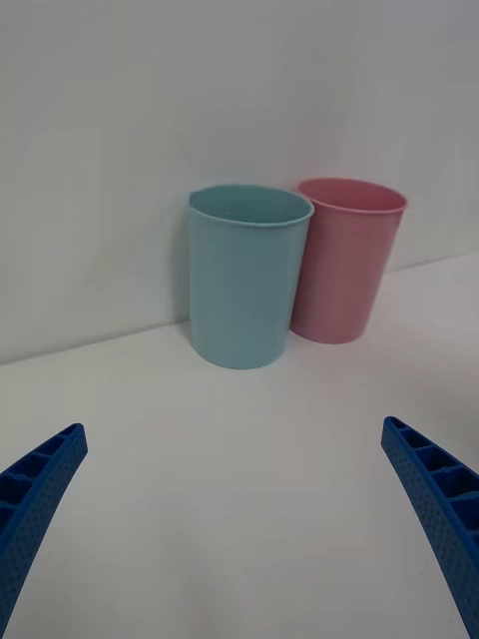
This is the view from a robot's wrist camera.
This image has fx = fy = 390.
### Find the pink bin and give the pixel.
(344, 261)

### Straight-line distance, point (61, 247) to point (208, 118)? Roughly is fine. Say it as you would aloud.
twenty-four centimetres

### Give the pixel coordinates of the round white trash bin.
not in frame

